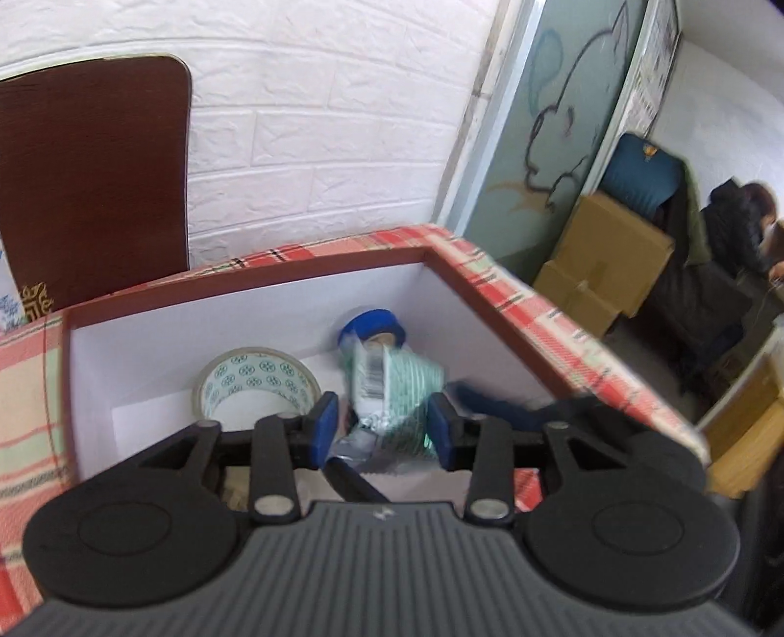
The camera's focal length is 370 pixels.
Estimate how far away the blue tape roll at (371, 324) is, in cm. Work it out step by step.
True span ≈ 5.0 cm
Edge pixels: (343, 327), (402, 328)
Span in pixels = √((402 − 343)² + (328 − 327)²) = 59 px
Distance = focal length × true span / span in pixels = 370 × 5.0 / 59 = 31.4 cm
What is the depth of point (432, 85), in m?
0.487
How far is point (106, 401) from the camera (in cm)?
20.1
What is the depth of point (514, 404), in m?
0.152
